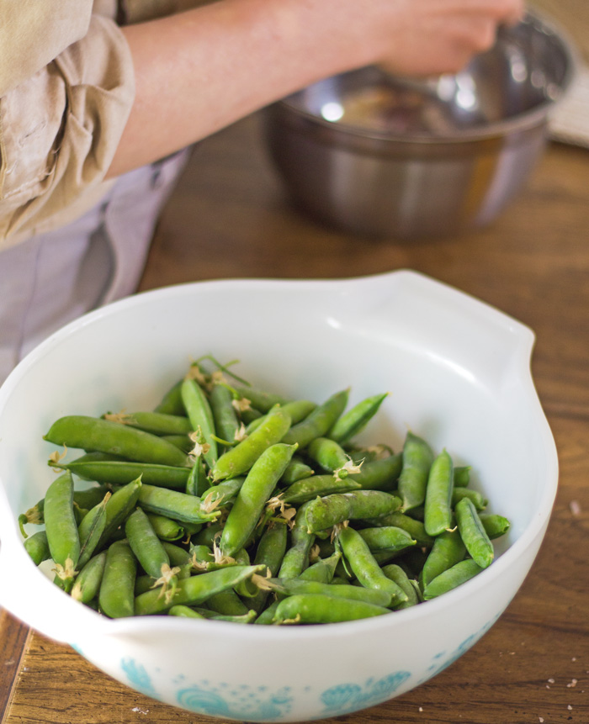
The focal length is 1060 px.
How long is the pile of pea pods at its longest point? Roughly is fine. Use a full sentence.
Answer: The maximum extent of the pile of pea pods is roughly 23 cm.
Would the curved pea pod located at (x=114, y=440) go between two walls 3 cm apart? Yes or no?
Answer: Yes.
